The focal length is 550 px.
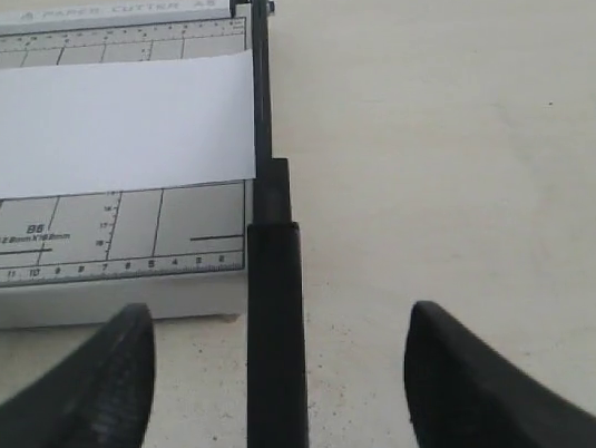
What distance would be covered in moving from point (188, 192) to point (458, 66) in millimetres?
205

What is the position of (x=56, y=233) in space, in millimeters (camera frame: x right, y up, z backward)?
(-105, -4, -238)

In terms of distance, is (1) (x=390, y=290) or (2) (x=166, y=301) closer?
(2) (x=166, y=301)

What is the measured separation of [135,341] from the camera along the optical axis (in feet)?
0.340

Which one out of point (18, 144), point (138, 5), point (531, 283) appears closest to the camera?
point (531, 283)

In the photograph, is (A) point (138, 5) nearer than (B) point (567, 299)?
No

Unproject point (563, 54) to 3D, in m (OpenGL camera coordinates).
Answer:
(0.170, 0.109, -0.355)

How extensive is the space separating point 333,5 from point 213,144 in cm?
20.1

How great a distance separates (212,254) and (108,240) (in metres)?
0.047

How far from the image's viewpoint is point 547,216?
27.6cm

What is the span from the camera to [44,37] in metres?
0.340

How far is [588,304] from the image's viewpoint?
245 millimetres

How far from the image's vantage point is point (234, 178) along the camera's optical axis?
0.254 metres

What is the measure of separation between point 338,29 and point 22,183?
9.38 inches

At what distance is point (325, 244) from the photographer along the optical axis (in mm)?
271

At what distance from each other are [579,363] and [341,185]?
0.443 ft

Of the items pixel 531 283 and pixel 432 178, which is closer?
pixel 531 283

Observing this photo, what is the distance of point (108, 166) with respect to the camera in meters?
0.264

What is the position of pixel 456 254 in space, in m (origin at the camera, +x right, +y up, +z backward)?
(0.075, -0.014, -0.264)

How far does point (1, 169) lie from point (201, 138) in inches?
3.84

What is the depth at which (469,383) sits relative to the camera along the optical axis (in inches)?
3.50

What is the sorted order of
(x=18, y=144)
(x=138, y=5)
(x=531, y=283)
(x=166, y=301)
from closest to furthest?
1. (x=166, y=301)
2. (x=531, y=283)
3. (x=18, y=144)
4. (x=138, y=5)

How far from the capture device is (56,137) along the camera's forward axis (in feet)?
0.915
